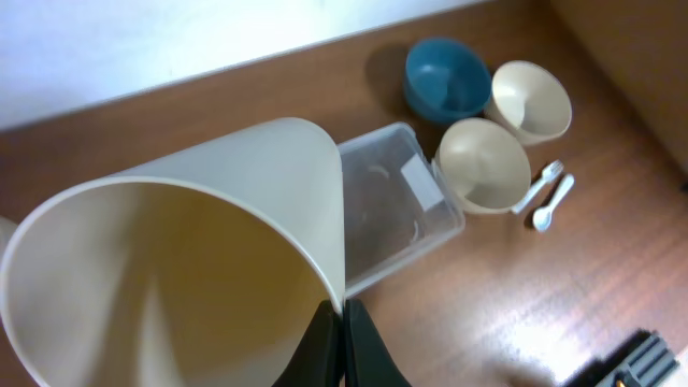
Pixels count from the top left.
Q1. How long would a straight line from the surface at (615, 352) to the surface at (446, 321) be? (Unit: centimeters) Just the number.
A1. 31.0

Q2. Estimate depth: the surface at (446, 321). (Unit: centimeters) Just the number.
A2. 54.0

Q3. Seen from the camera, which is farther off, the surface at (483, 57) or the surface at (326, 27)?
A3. surface at (483, 57)

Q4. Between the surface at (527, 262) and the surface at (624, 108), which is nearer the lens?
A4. surface at (527, 262)

